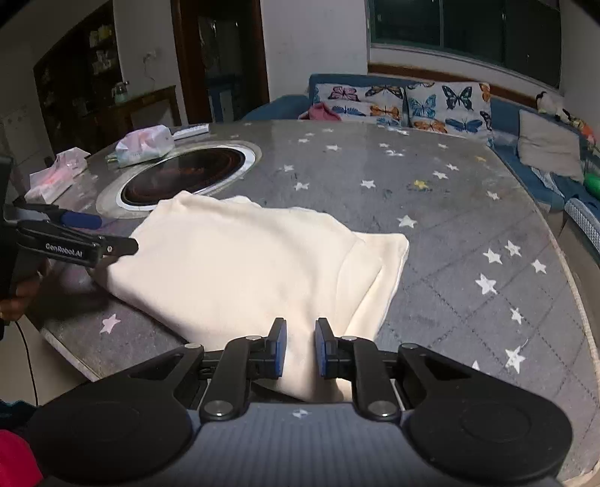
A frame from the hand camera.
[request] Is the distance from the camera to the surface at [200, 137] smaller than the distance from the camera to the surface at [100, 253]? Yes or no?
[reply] no
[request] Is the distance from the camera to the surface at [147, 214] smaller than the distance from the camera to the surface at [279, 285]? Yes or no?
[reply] no
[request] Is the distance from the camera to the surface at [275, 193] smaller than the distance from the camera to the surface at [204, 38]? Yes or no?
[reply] yes
